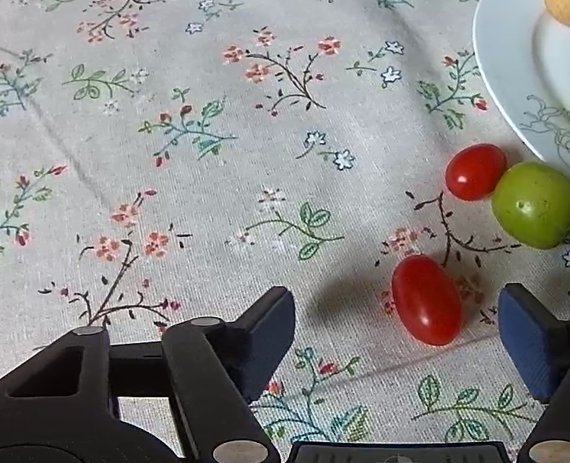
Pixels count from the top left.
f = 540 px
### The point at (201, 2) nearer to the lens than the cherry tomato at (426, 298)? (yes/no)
No

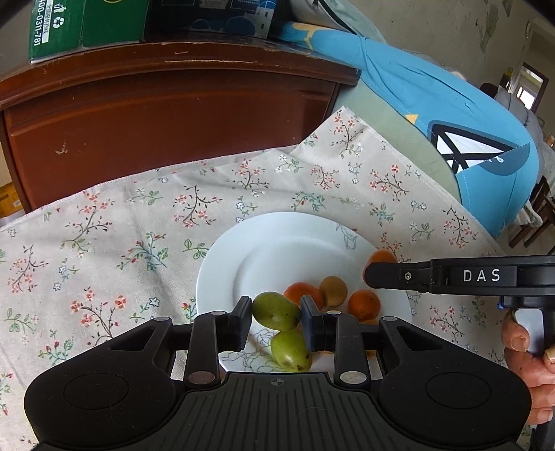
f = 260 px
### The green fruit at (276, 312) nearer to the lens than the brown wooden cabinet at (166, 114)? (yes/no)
Yes

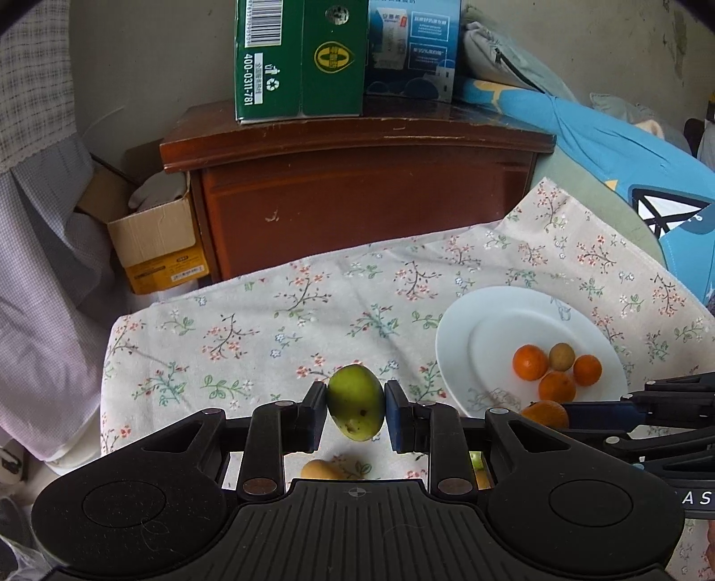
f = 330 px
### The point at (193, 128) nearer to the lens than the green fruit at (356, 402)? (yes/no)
No

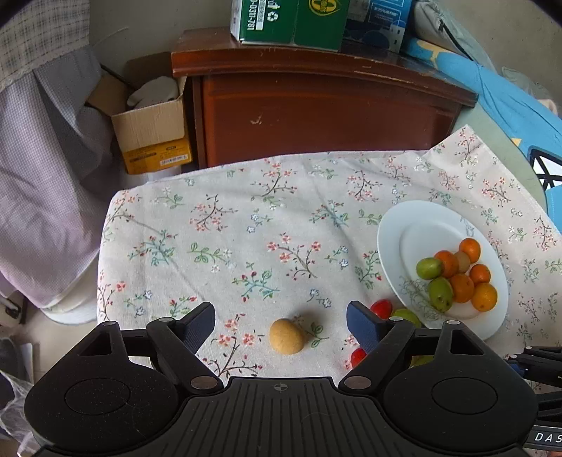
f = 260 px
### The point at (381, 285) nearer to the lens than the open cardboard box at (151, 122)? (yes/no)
Yes

